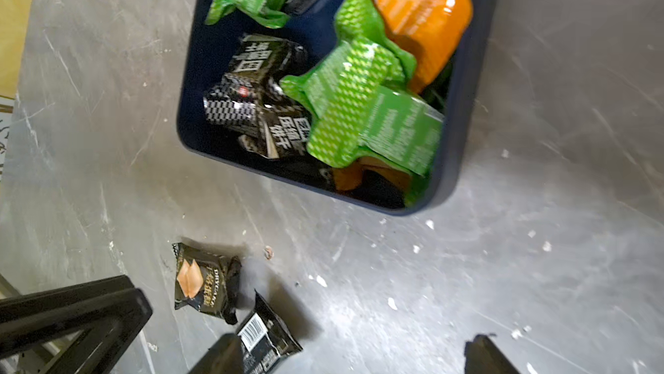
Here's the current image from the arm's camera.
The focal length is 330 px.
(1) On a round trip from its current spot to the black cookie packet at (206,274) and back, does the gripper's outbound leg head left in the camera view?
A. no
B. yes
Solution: B
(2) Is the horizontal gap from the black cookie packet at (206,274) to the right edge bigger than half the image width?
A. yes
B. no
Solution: A
